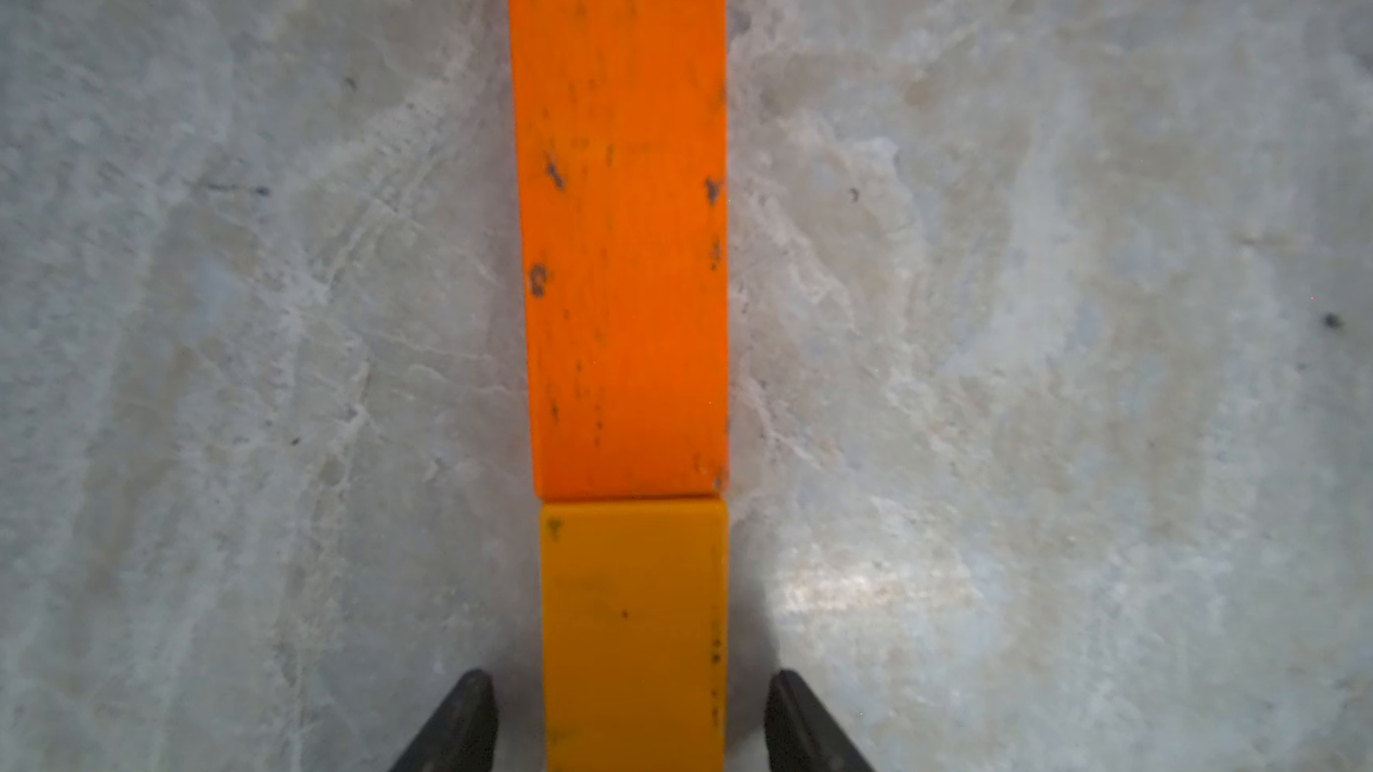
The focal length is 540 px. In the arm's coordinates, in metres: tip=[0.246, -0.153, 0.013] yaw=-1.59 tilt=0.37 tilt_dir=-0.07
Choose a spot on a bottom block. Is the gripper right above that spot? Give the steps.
Bottom block: pixel (634, 605)
Going straight down, the gripper lands at: (635, 690)
Error right in the picture ≈ 0.000 m
Error up in the picture ≈ 0.021 m
Picture right, in the arm's axes = (cos(yaw), sin(yaw)) = (cos(-1.59), sin(-1.59)) = (-0.019, -1.000)
Picture up, in the arm's axes = (-sin(yaw), cos(yaw)) = (1.000, -0.019)
Move = error right × picture right + error up × picture up = 0.000 × (-0.019, -1.000) + 0.021 × (1.000, -0.019) = (0.021, 0.000) m
Goal = tip + move = (0.246, -0.153) + (0.021, 0.000) = (0.267, -0.153) m
Length of the move = √(0.021² + 0.000²) = 0.021 m
Lined up (within 0.02 m)? 0.021 ≥ 0.02, so no
